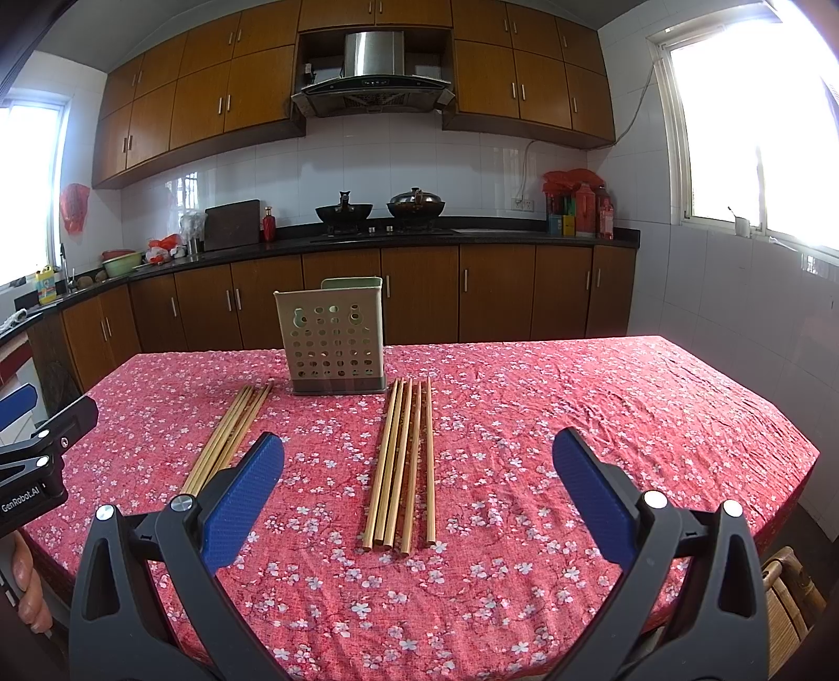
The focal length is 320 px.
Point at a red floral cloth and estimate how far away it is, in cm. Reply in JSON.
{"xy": [514, 578], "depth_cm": 17.1}
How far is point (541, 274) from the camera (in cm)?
158.9
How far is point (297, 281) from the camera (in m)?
1.438
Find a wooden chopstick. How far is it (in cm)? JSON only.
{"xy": [388, 419], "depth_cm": 35.2}
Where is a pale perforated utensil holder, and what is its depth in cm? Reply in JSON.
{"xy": [330, 325], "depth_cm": 37.7}
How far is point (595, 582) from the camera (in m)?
0.153
